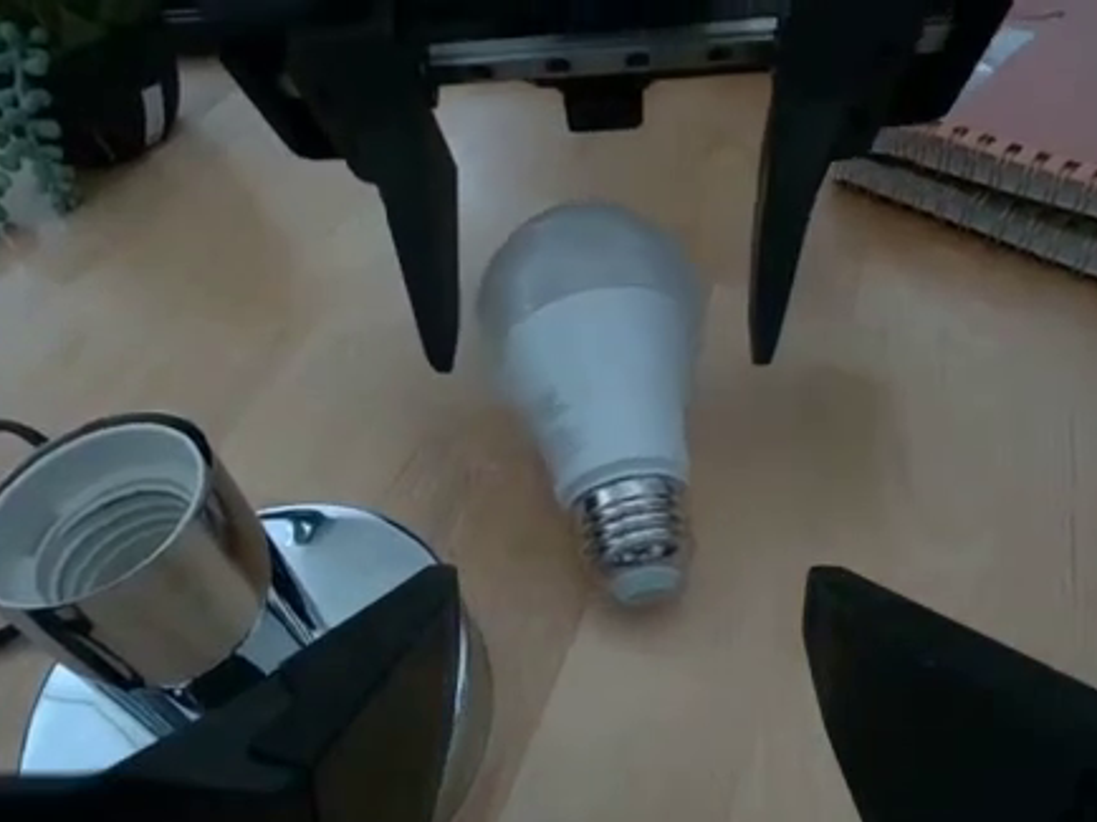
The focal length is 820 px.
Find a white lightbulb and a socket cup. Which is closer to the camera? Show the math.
White lightbulb: at (585, 249), depth ≈ 19.0 cm
Socket cup: at (79, 565), depth ≈ 13.0 cm
Depths: 13.0 < 19.0
Closer: socket cup
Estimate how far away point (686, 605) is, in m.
0.188
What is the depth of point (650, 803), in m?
0.159
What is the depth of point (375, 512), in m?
0.214
